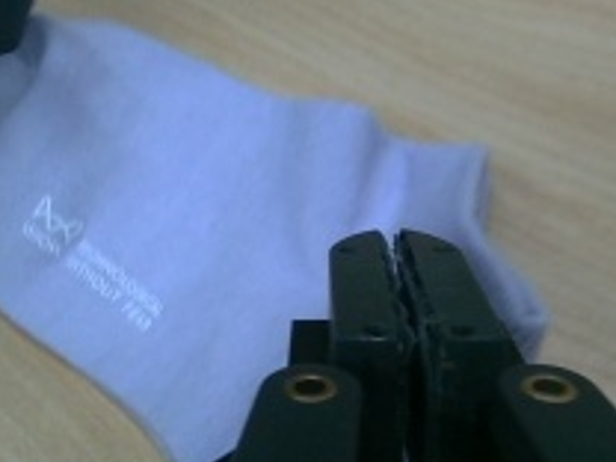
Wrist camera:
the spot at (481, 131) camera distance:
15.9 centimetres.
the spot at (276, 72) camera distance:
18.2 centimetres.
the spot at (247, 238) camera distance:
14.9 centimetres.
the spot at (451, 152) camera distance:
14.9 centimetres.
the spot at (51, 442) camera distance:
13.9 centimetres.
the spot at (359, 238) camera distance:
11.0 centimetres.
